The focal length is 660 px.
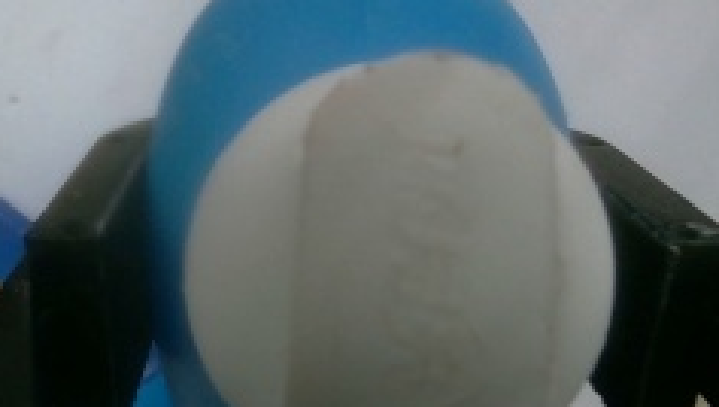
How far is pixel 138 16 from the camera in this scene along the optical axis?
391 millimetres

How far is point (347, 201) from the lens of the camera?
0.214 ft

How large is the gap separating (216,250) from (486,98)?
3.2 centimetres

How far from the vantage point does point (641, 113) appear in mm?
392

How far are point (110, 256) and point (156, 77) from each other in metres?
0.346

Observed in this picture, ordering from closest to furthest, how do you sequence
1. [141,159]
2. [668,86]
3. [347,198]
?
1. [347,198]
2. [141,159]
3. [668,86]

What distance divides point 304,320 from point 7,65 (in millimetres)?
407

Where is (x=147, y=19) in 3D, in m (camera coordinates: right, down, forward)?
(-0.132, -0.114, 0.391)

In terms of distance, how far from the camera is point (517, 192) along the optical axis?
68 millimetres

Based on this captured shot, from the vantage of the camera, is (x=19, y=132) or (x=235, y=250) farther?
(x=19, y=132)

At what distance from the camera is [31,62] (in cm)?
39.4

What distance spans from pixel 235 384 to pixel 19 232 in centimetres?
35.4

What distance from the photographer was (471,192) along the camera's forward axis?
0.219ft

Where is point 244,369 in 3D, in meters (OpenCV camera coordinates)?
(-0.012, 0.017, 0.069)

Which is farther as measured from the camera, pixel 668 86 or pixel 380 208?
pixel 668 86

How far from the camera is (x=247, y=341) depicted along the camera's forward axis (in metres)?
0.068

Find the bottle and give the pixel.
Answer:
[353,10]

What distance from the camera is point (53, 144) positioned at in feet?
1.306
